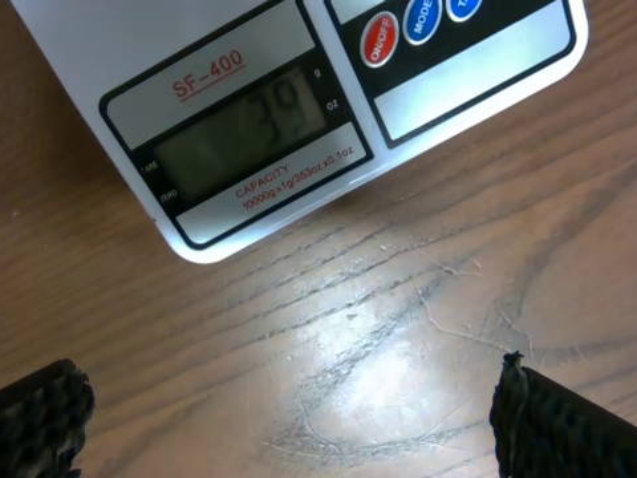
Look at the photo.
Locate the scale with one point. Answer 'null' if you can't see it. [264, 120]
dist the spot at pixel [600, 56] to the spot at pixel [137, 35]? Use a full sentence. From the spot at pixel [600, 56] to the spot at pixel [137, 35] it is 0.157 meters.
